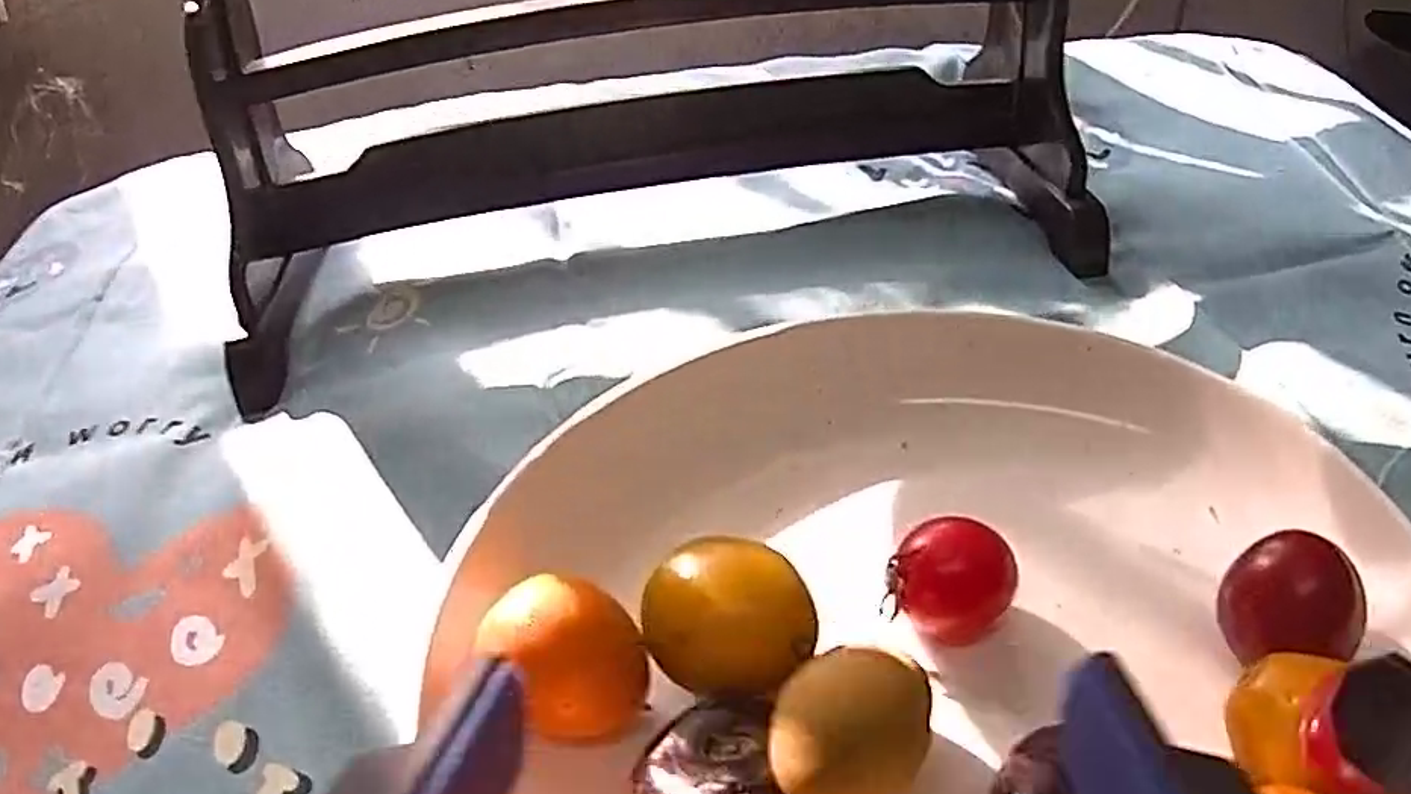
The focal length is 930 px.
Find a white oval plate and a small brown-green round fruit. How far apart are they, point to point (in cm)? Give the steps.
White oval plate: pixel (1122, 467), depth ≈ 27.2 cm
Small brown-green round fruit: pixel (853, 714), depth ≈ 16.1 cm
Difference in the image plane ≈ 9.8 cm
Depth difference = 27.2 − 16.1 = 11.1 cm
Straight-line distance = √(difference in the image plane² + depth difference²) = √(9.8² + 11.1²) = 14.8 cm
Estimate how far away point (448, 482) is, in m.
0.28
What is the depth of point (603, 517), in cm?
24.5
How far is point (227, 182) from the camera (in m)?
0.31
